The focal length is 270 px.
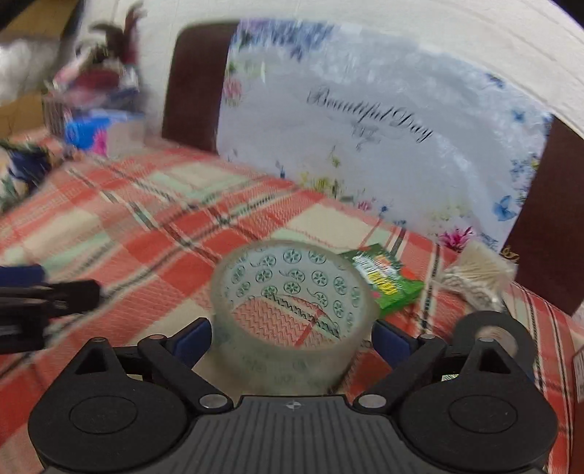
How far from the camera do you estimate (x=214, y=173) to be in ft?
1.124

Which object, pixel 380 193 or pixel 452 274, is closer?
pixel 452 274

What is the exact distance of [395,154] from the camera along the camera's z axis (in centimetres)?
30.9

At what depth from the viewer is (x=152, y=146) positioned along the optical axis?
0.407 m

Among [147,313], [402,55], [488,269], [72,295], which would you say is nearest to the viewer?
[72,295]

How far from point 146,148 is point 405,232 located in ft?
1.422

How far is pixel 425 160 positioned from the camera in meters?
0.296

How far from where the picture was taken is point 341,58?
0.277m

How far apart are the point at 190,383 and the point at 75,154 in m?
0.455

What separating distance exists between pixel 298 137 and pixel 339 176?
0.265ft

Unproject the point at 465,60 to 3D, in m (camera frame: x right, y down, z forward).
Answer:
(0.207, -0.243, 0.214)

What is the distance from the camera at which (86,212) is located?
0.212m

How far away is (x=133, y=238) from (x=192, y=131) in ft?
1.056

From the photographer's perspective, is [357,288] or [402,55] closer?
[357,288]

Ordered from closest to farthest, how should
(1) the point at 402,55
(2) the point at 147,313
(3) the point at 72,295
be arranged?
(3) the point at 72,295
(2) the point at 147,313
(1) the point at 402,55

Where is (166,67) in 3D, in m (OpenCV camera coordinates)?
(-0.262, -0.388, 0.399)

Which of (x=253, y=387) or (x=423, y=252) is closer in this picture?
(x=253, y=387)

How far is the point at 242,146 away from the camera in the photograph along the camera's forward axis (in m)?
0.404

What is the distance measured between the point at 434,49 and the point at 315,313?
1.102ft

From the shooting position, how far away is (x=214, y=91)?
37.3 centimetres

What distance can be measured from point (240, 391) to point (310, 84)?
0.358 meters

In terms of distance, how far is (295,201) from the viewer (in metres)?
0.310

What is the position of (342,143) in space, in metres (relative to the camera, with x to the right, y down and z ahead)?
(0.061, -0.153, 0.334)
